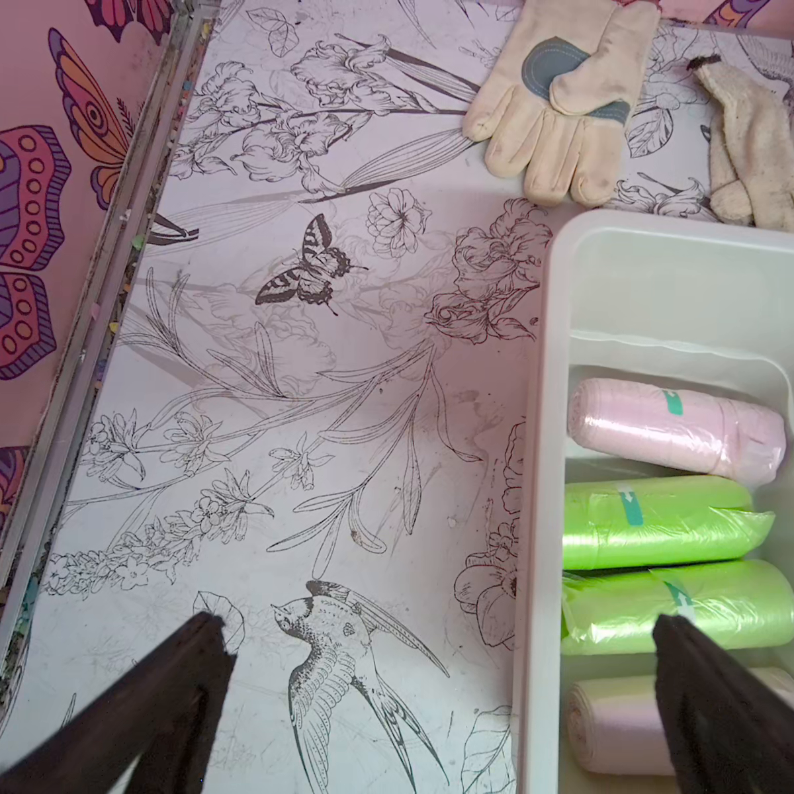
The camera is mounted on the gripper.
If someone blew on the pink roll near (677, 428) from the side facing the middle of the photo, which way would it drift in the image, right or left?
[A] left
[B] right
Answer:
B
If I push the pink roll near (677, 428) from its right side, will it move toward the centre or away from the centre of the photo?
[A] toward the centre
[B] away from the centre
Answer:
A
